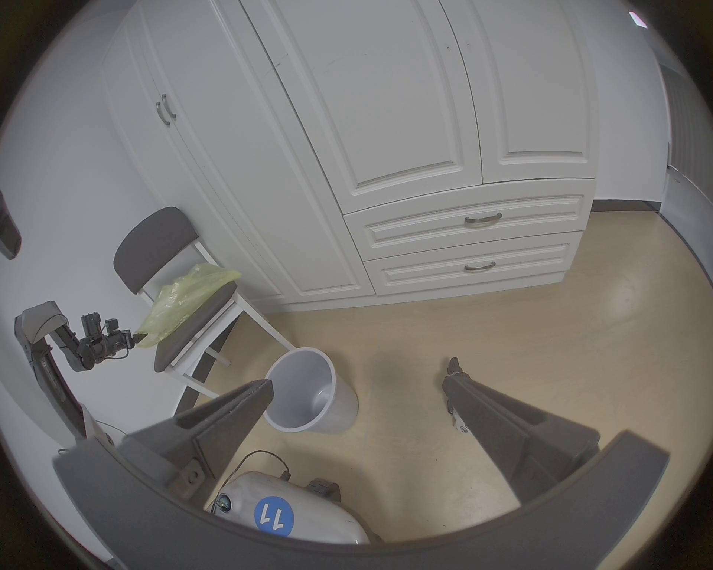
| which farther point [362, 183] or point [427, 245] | point [427, 245] |
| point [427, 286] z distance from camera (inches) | 28 |
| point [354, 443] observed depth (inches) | 19 |
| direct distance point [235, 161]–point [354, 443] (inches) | 37 |
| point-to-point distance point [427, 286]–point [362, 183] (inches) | 17 |
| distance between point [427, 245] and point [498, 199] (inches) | 10 |
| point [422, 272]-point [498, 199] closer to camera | point [498, 199] |
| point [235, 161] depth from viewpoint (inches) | 18 |
